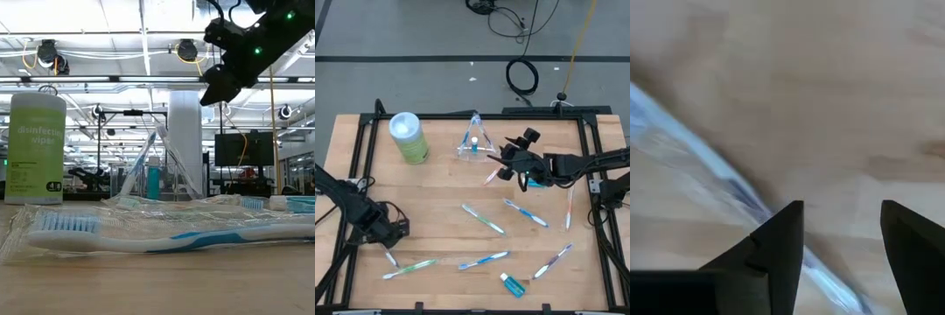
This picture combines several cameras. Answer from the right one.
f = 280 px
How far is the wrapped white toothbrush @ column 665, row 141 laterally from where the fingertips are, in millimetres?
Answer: Left by 70 millimetres
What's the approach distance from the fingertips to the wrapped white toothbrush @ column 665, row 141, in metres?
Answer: Approximately 0.012 metres
